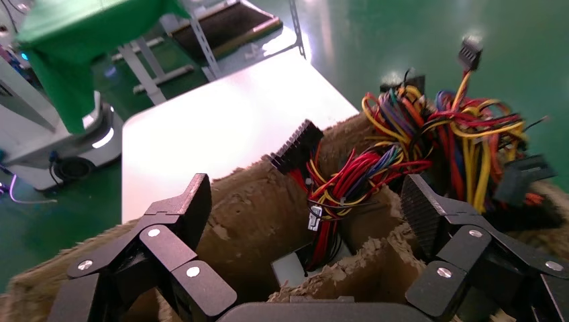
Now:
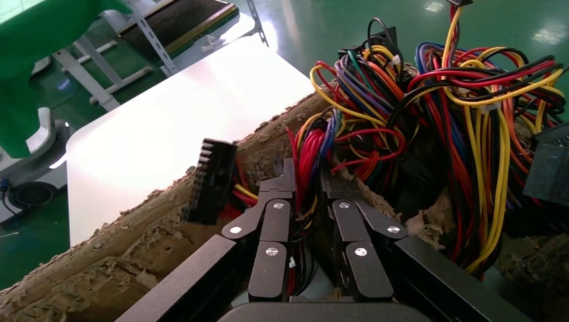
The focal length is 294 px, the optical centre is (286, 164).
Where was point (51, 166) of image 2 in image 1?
[93, 145]
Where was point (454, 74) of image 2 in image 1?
[457, 116]
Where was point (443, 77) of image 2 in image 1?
[451, 116]
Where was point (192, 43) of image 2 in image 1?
[236, 50]
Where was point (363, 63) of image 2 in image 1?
[399, 100]
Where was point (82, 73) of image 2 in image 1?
[137, 65]
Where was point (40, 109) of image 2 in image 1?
[95, 92]
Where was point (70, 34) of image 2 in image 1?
[137, 31]
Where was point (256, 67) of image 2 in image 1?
[297, 80]
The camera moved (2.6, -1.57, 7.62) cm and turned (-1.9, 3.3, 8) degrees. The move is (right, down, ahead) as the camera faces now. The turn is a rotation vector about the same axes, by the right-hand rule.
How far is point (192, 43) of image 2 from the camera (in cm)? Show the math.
Match in image 1: (236, 50)
Lens distortion: small
Corrected for the turn = (236, 50) rotated by (1.9, -3.3, -8) degrees = (201, 47)
Parallax in x = 201 − 192 = 9 px, too small to triangulate
Estimated depth ≈ 148.1 cm
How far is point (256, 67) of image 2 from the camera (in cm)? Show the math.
Match in image 1: (297, 80)
Lens distortion: small
Corrected for the turn = (297, 80) rotated by (1.9, -3.3, -8) degrees = (268, 70)
Parallax in x = 268 − 256 = 12 px
Pixels from centre = 268 − 286 = -18 px
Depth = (focal length × move right − pixels from centre × move ahead) / parallax = (294 × 2.6 − (-18) × 7.62) / 12 = (764.4 − (-137.16)) / 12 = 901.56 / 12 = 75.1 cm
